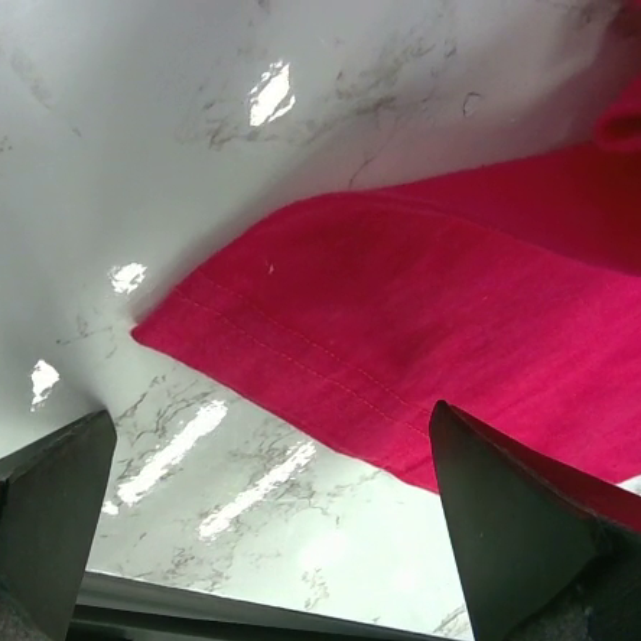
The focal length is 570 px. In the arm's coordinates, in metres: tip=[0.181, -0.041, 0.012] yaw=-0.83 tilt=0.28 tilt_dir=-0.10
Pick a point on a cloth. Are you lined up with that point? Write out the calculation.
Cloth: at (542, 295)
Where the gripper would land: (261, 404)
Gap right in the picture: about 0.074 m
Gap up in the picture: about 0.027 m
Picture right, in the arm's axes = (cos(yaw), sin(yaw)) = (cos(-0.83), sin(-0.83)) = (0.675, -0.738)
Picture up, in the arm's axes = (-sin(yaw), cos(yaw)) = (0.738, 0.675)
Move = gap right * picture right + gap up * picture up = 0.074 * (0.675, -0.738) + 0.027 * (0.738, 0.675) = (0.070, -0.036) m
Target = tip + move = (0.181, -0.041) + (0.070, -0.036) = (0.251, -0.077) m
Distance to move = sqrt(0.070^2 + (-0.036)^2) = 0.079 m
Lined up (within 0.02 m)? 0.079 >= 0.02, so no
